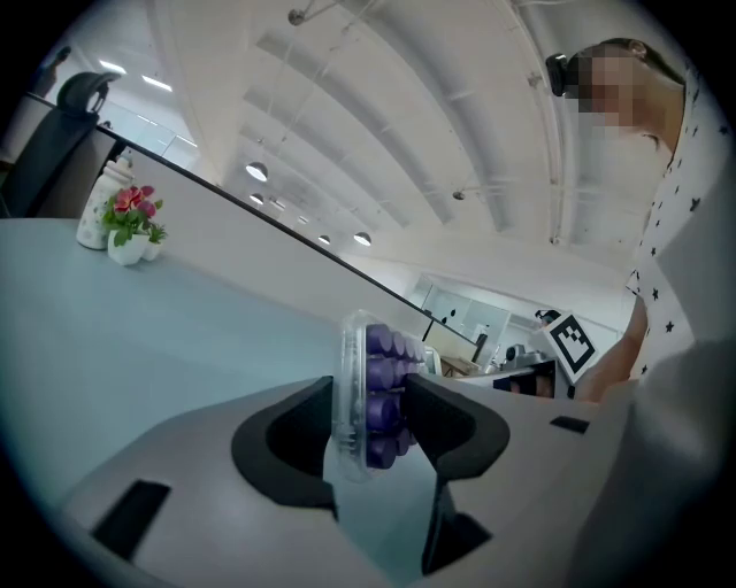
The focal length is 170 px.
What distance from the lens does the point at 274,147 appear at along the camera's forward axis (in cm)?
347.4

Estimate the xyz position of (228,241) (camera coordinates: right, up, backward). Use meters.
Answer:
(-0.436, 0.156, -0.441)

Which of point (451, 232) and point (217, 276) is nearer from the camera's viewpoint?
point (217, 276)

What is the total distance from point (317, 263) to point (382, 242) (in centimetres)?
538.1

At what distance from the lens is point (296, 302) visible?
627 millimetres

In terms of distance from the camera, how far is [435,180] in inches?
122.64

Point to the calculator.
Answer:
(373,392)

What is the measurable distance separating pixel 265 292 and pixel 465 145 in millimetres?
3013

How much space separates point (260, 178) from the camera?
9.226 ft

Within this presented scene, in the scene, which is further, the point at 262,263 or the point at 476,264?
the point at 476,264

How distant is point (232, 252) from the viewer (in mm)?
457

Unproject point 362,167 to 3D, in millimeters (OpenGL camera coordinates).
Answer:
(-148, 2982, -3611)

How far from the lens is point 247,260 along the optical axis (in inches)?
19.36

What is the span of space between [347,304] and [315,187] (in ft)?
17.109

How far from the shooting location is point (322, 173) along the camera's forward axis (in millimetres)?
4147

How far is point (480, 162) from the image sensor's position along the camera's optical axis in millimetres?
2081

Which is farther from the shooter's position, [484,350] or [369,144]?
[484,350]

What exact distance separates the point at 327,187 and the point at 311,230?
1.784m
